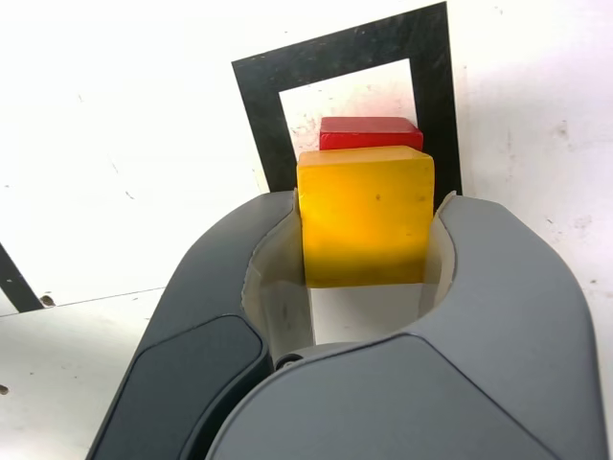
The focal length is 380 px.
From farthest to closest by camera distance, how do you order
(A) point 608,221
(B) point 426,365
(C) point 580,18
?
(A) point 608,221 > (C) point 580,18 > (B) point 426,365

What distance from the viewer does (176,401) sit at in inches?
2.40

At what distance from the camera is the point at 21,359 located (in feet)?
0.868

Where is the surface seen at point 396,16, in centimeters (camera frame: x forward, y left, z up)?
(16.0, -4.0, 9.2)

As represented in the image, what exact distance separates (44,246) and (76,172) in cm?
5.6

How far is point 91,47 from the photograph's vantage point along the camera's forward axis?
0.173 m

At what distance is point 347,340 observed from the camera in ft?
0.778

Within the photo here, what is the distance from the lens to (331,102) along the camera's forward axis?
0.177 meters

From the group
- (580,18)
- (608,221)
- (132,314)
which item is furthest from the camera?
(132,314)

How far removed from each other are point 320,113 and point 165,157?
3.28 inches

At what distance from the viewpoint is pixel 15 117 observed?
19.0 centimetres

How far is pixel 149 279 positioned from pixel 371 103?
0.533 feet

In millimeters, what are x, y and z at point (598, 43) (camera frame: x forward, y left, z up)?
(160, -127, 81)

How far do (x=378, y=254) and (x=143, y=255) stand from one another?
0.526ft

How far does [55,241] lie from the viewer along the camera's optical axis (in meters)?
0.220

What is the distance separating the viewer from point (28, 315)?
0.808 ft

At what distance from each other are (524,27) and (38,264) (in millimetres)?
288

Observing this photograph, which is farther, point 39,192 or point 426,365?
point 39,192

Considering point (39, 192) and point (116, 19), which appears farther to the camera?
point (39, 192)

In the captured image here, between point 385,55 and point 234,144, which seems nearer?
point 385,55

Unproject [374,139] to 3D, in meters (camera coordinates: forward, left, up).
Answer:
(0.146, -0.027, 0.036)

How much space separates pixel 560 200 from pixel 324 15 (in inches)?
5.86

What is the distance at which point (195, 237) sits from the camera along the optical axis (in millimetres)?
213
